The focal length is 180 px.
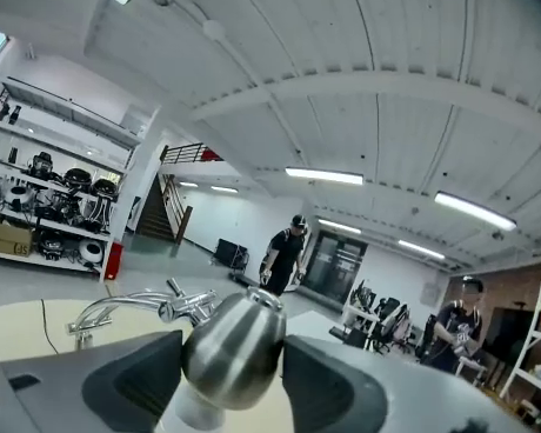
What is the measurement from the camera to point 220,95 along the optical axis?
231.5 cm

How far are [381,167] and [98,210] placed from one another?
154.72 inches

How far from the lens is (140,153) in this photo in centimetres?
215.7

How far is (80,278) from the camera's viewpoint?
1306 mm

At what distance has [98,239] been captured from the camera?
1634 mm

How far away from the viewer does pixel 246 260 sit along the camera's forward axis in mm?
5109

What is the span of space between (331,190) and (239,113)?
2619mm

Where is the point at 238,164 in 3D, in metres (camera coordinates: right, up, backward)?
(-0.717, 1.224, -4.045)

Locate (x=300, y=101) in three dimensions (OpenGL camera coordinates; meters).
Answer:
(0.405, 1.417, -2.092)

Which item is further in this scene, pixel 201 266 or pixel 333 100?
pixel 201 266

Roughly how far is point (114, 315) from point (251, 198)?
5.304 m

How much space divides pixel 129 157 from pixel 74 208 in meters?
1.141

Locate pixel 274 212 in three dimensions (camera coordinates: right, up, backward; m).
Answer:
(0.124, 0.123, -5.262)

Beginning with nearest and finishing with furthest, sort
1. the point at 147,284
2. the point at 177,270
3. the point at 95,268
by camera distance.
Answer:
the point at 95,268 < the point at 147,284 < the point at 177,270

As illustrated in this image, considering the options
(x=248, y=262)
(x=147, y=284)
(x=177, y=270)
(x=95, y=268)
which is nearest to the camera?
(x=95, y=268)

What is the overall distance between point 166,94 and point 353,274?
21.590 ft

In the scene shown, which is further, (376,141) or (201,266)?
(201,266)

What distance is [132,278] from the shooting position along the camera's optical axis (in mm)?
2079

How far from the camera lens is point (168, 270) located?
3.075 meters

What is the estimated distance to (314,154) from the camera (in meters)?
3.147

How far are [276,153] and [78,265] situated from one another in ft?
12.158

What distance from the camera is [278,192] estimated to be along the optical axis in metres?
5.479

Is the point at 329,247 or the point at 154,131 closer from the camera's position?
the point at 154,131
